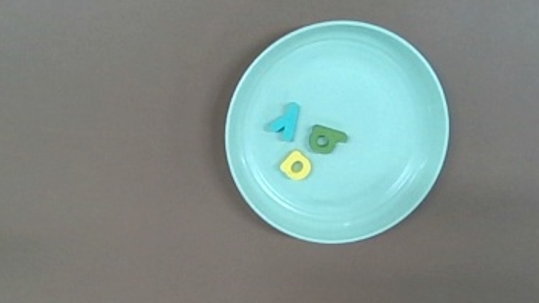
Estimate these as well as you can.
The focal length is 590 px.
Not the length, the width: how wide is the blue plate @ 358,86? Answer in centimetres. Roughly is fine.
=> 20
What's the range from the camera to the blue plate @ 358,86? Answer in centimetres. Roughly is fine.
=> 53
